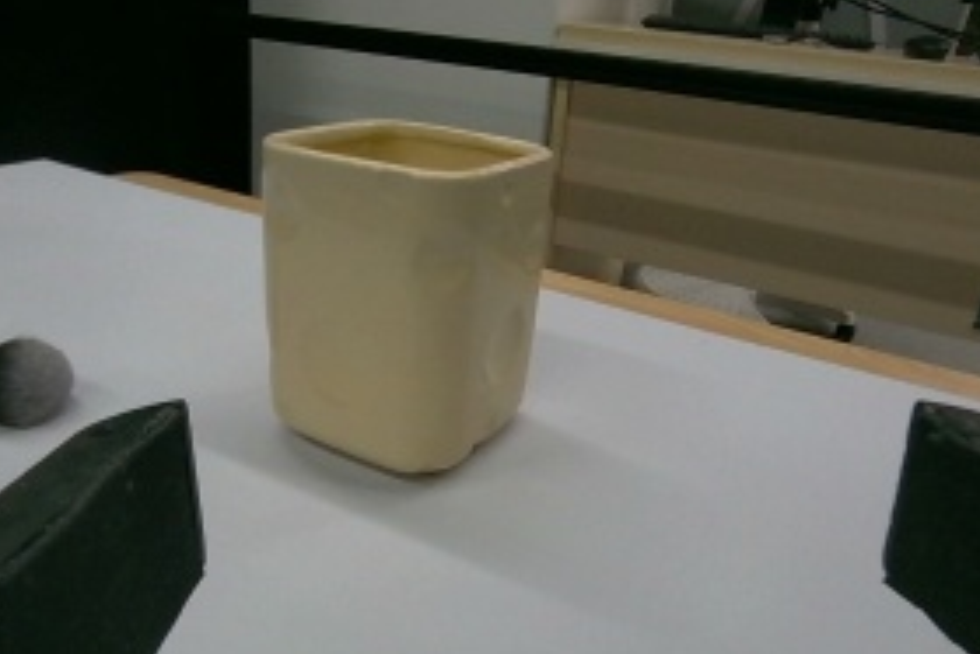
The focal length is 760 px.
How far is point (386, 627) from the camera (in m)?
0.21
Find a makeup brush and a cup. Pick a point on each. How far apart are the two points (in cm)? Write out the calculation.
Makeup brush: pixel (5, 386), depth ≈ 27.3 cm
Cup: pixel (407, 201), depth ≈ 22.0 cm
Gap in the image plane ≈ 16.0 cm
Depth gap = 27.3 − 22.0 = 5.3 cm
Total distance = √(gap in the image plane² + depth gap²) = √(16.0² + 5.3²) = 16.9 cm
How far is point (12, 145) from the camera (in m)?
1.35
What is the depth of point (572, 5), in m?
1.34
